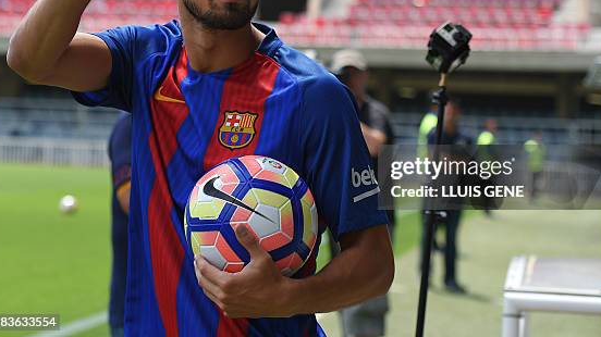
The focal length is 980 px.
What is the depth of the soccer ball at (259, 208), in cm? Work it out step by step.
Edges: (183, 215), (317, 215)
Real size ~ 32.7 cm
Size in the image = 317 - 183 = 134 px
Depth = focal length * real size / size in the image = 980 * 32.7 / 134 = 239.1 cm
